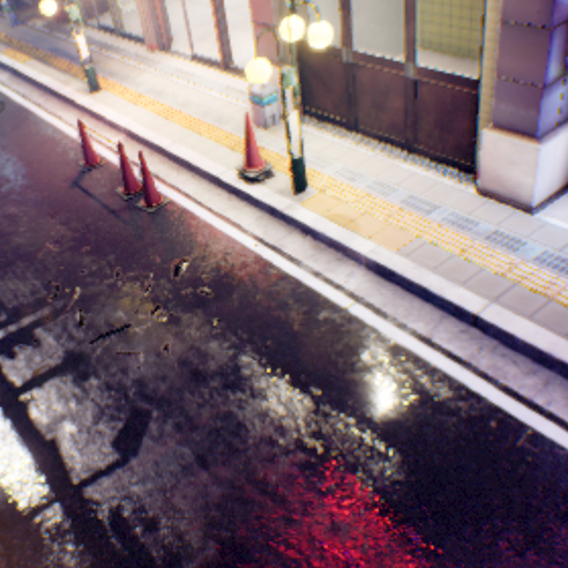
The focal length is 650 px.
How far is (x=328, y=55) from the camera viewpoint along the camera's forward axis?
9.07 m

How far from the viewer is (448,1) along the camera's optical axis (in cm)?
1075

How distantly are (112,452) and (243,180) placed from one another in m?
4.35

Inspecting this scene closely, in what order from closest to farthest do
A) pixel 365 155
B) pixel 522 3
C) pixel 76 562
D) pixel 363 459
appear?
pixel 76 562, pixel 363 459, pixel 522 3, pixel 365 155

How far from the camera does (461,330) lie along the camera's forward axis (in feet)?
22.3

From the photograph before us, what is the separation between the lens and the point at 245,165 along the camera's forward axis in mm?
8911

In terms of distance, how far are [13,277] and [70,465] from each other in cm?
328

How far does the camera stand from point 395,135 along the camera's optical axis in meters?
8.97

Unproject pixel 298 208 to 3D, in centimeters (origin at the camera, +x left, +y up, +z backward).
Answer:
(-12, 97, -832)

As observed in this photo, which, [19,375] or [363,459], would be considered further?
[19,375]

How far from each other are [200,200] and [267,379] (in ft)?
11.4

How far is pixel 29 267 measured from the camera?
27.2 feet

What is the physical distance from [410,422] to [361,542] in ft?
3.95

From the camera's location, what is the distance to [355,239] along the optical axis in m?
7.73

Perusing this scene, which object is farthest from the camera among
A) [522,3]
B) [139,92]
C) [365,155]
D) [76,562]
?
[139,92]

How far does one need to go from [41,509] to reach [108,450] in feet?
2.54

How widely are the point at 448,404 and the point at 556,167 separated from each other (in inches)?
123

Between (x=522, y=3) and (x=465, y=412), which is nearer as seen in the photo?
(x=465, y=412)

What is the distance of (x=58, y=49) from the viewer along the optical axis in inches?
572

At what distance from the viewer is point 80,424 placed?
623 centimetres

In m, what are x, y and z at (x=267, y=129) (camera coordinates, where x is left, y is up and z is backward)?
(0.30, 2.41, -10.02)

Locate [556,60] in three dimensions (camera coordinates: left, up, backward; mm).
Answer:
(-2573, 2209, -6806)

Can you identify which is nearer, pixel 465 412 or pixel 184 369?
pixel 465 412
